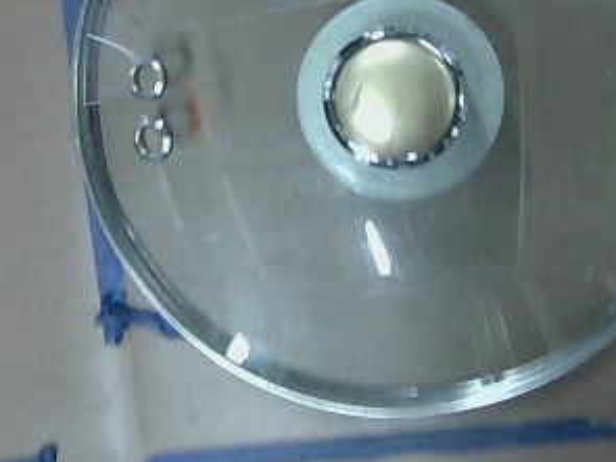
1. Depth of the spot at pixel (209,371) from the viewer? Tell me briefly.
Estimated at 15.2 inches.
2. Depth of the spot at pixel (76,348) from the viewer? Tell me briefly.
Estimated at 15.5 inches.
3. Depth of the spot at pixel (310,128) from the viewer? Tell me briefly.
Estimated at 12.5 inches.
